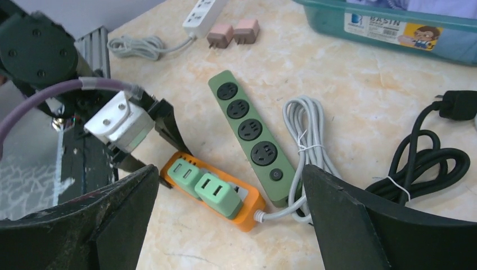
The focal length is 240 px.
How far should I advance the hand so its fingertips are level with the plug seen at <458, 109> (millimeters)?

125 millimetres

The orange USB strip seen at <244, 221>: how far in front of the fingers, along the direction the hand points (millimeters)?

22 millimetres

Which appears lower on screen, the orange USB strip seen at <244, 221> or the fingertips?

the orange USB strip seen at <244, 221>

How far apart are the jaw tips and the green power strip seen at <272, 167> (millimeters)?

175 millimetres

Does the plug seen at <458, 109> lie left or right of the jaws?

right

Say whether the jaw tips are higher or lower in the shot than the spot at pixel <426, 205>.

higher

